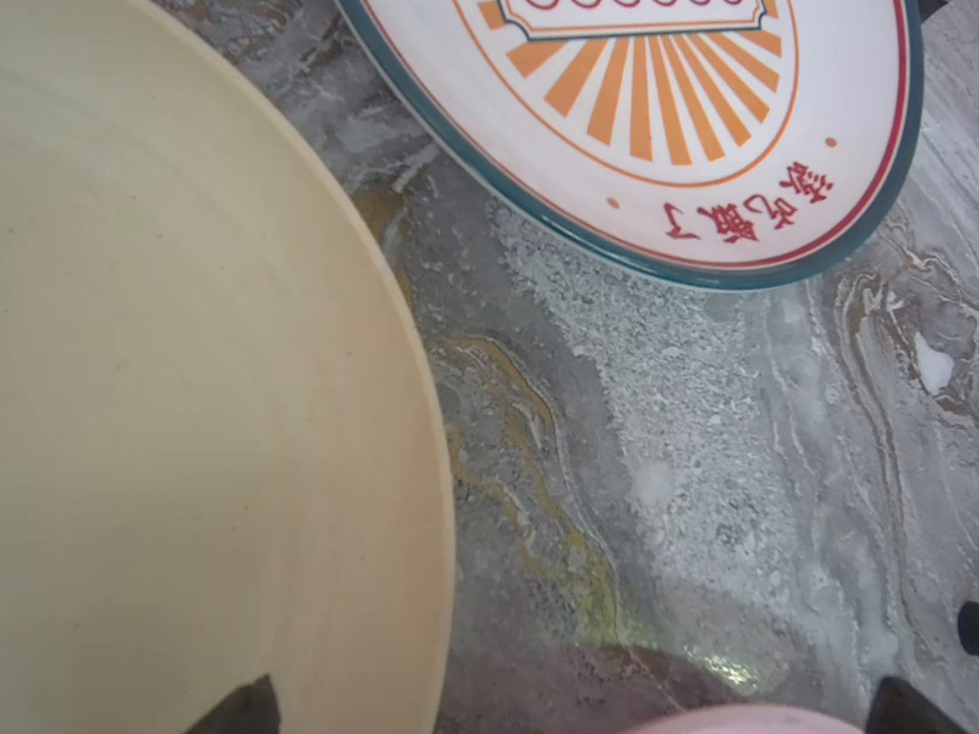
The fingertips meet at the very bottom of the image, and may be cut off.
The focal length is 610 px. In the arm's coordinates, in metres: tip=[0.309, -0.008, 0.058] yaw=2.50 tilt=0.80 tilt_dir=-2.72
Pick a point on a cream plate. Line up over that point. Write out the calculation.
Cream plate: at (630, 6)
Spot straight below the gripper: (481, 650)
Gap right in the image ≈ 0.038 m
Gap up in the image ≈ 0.163 m
Image right, in the arm's axes = (cos(yaw), sin(yaw)) = (cos(2.50), sin(2.50)) = (-0.801, 0.598)
Image up, in the arm's axes = (-sin(yaw), cos(yaw)) = (-0.598, -0.801)
Move = gap right × image right + gap up × image up = 0.038 × (-0.801, 0.598) + 0.163 × (-0.598, -0.801) = (-0.128, -0.108) m
Goal = tip + move = (0.309, -0.008) + (-0.128, -0.108) = (0.181, -0.116) m
Length of the move = √((-0.128)² + (-0.108)²) = 0.167 m
Lined up before the move (within 0.02 m)? 0.167 ≥ 0.02, so no
